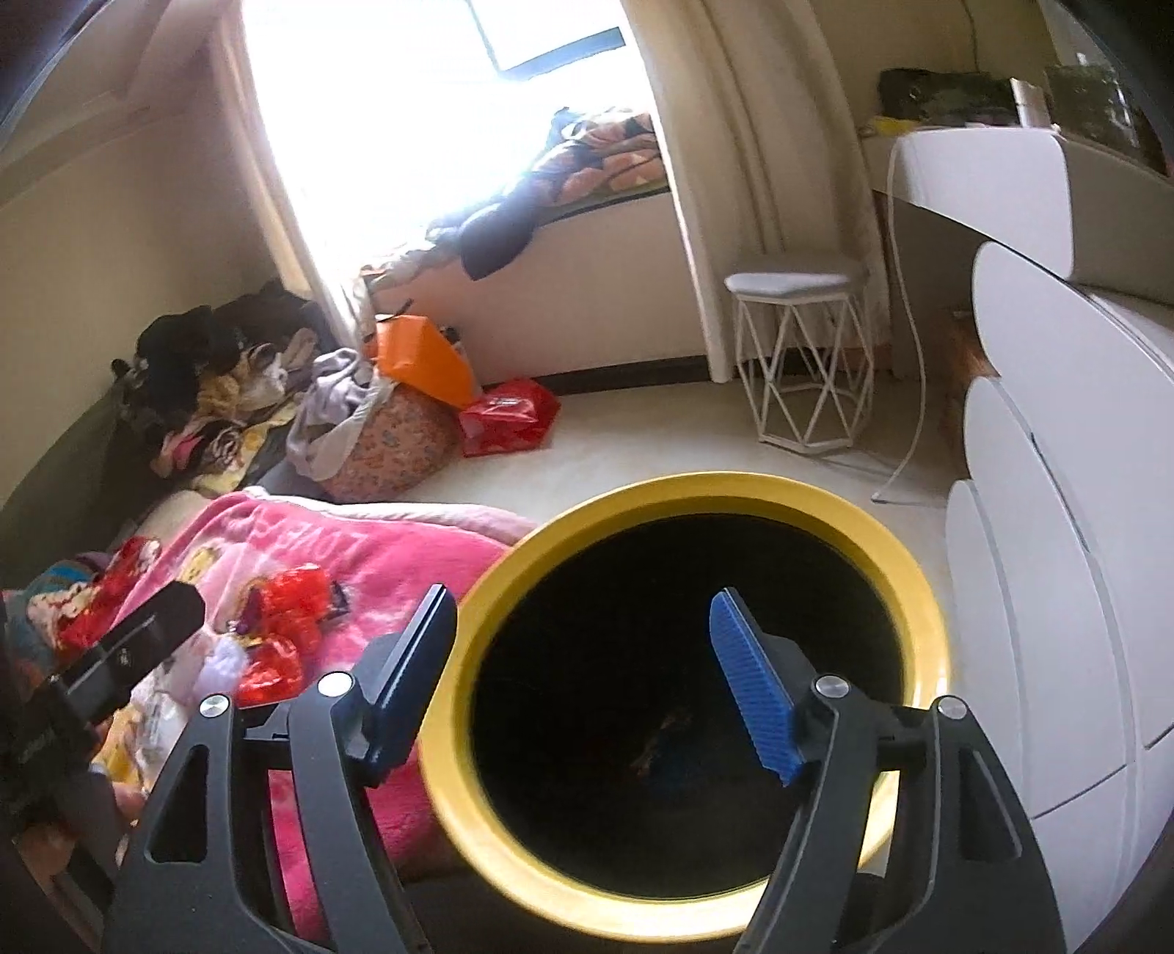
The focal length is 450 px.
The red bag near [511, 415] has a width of 35.5 cm.
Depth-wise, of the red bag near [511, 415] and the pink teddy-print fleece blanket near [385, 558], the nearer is the pink teddy-print fleece blanket.
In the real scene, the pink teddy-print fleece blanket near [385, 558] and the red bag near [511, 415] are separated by 115.7 cm, point to point.
